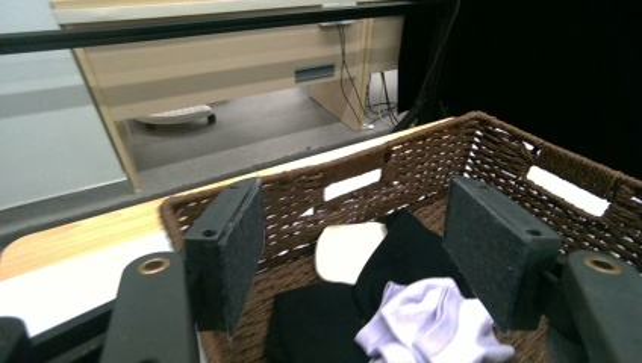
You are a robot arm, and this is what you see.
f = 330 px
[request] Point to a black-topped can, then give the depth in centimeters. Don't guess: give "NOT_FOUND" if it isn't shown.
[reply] NOT_FOUND
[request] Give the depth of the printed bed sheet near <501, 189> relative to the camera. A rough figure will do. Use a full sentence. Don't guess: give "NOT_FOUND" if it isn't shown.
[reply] NOT_FOUND
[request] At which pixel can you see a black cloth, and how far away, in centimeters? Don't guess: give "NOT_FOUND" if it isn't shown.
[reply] <315, 321>, 29cm
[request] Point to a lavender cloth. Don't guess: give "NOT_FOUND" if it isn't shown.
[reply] <432, 321>
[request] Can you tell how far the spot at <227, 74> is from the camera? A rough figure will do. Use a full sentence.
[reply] Looking through the camera, the spot at <227, 74> is about 142cm away.
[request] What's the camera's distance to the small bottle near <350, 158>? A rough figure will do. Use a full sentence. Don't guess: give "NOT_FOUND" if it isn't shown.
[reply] NOT_FOUND
